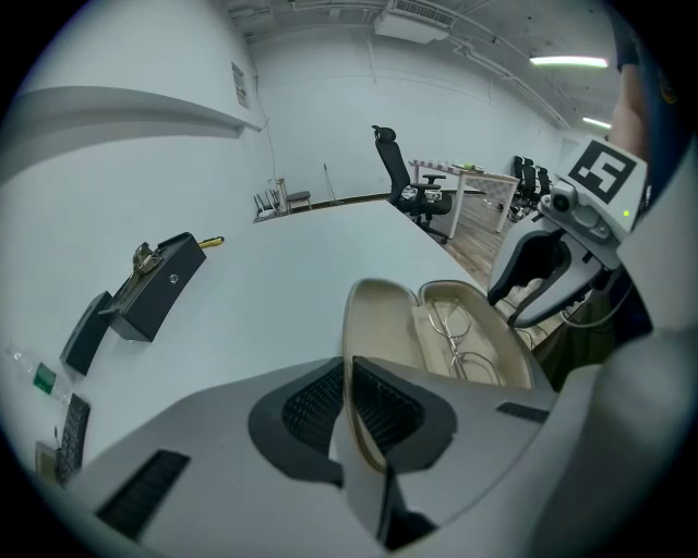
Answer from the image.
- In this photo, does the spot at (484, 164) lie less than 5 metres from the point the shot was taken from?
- Yes
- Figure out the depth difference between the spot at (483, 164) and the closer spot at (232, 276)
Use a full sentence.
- The additional distance from the camera to the spot at (483, 164), beyond the spot at (232, 276), is 2.245 metres.
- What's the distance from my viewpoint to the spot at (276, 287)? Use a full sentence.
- The camera is separated from the spot at (276, 287) by 0.239 metres.
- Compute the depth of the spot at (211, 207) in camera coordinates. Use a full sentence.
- From the viewpoint of this photo, the spot at (211, 207) is 0.957 metres away.
